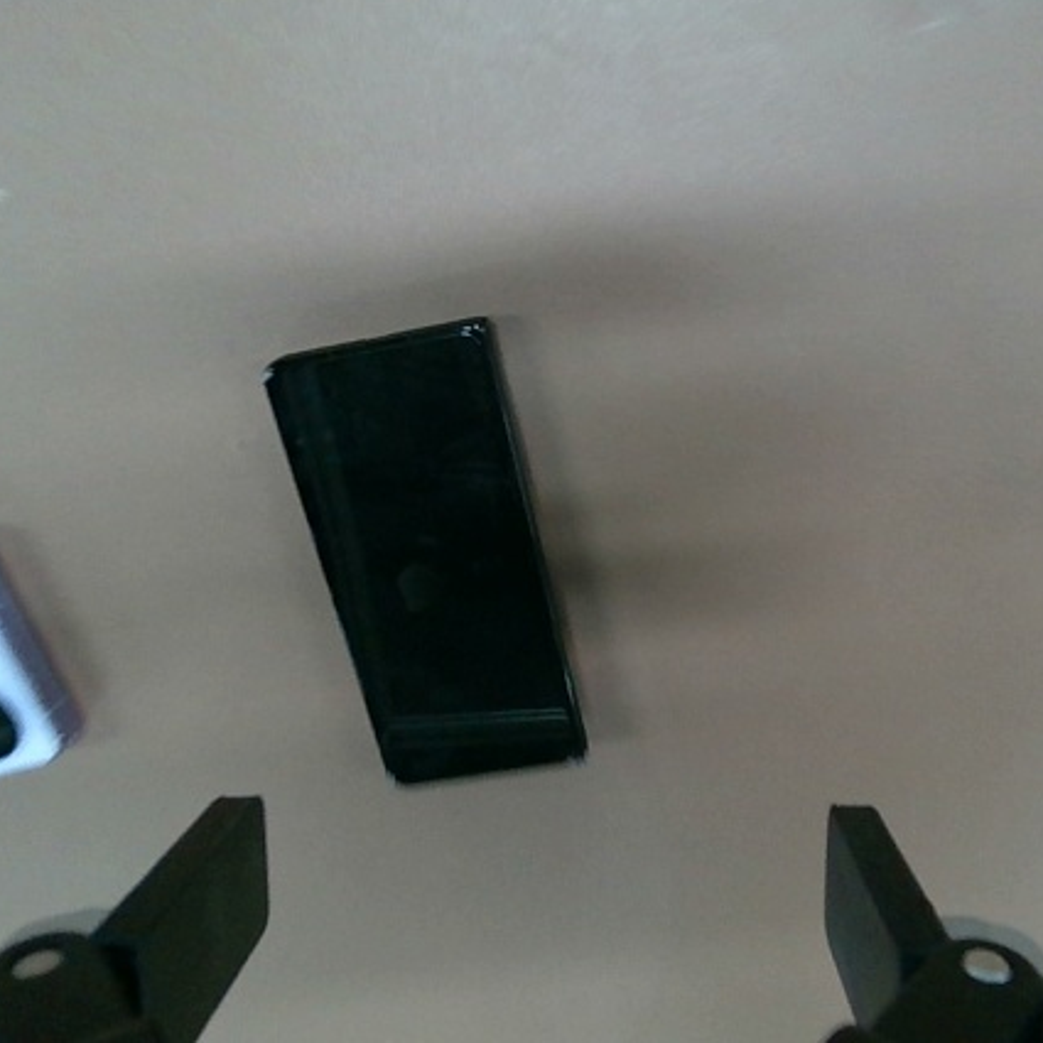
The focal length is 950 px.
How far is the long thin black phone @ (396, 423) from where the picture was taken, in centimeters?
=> 29.4
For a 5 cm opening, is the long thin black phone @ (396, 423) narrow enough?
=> No
